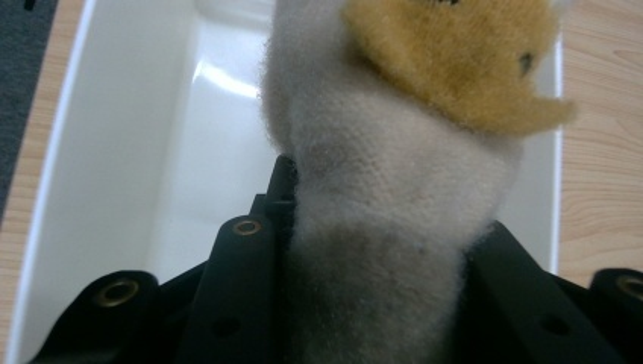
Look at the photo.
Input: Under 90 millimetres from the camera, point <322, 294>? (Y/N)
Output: Y.
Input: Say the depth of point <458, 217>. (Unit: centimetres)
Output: It's about 6.7 centimetres away.
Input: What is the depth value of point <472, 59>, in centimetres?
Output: Point <472, 59> sits about 6.7 centimetres away.
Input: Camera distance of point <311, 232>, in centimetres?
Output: Somewhere near 7.1 centimetres.
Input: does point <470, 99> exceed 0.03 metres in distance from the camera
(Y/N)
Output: Y.
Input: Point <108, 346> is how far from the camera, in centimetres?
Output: I'd say 5.0 centimetres.
